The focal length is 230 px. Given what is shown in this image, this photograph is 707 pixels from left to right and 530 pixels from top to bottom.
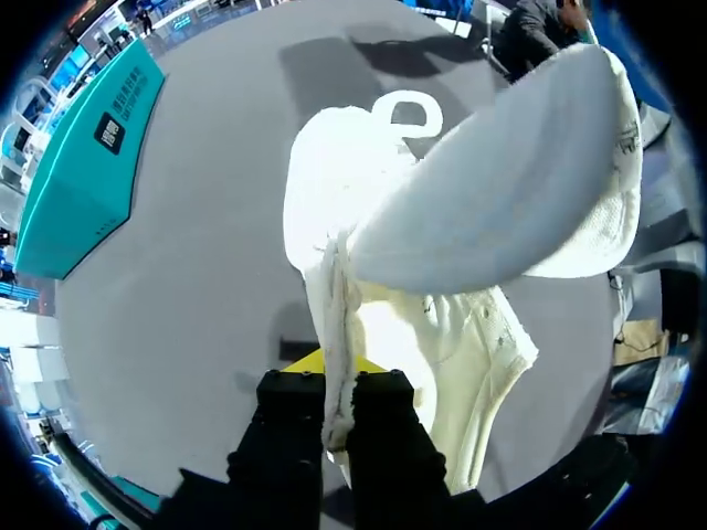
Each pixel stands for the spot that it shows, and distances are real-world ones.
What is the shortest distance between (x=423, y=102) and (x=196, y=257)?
297mm

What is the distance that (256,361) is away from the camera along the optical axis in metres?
0.171

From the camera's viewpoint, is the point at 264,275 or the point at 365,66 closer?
the point at 264,275

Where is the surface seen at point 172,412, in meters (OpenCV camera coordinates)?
(-0.184, 0.157, 0.158)

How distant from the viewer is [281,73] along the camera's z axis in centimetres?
23.1

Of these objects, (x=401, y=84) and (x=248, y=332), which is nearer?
(x=248, y=332)

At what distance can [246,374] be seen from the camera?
0.553 feet

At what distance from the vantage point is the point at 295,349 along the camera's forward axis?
17.3 cm

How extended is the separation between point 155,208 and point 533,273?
1.363ft

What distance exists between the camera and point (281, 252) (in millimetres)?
186

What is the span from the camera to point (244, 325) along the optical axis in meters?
0.176

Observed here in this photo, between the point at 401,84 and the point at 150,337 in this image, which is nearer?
the point at 150,337

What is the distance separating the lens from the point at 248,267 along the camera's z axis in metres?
0.184

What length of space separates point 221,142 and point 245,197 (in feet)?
0.291

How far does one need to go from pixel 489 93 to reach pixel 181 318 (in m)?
0.478

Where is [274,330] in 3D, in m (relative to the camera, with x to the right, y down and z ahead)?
(-0.057, 0.053, 0.175)

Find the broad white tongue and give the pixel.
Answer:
[520, 188]

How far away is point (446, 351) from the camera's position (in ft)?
0.523
